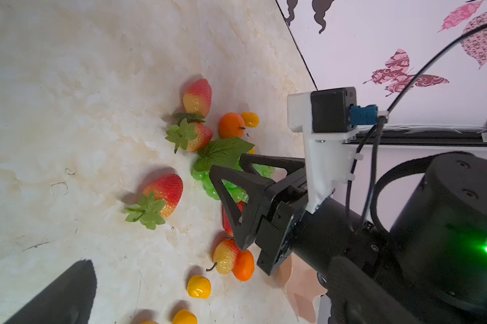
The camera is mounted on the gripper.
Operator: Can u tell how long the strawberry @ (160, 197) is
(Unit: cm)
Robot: About 6.2 cm
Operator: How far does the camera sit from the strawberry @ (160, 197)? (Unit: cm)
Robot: About 25.7 cm
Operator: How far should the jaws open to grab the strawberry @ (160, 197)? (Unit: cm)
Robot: About 3.7 cm
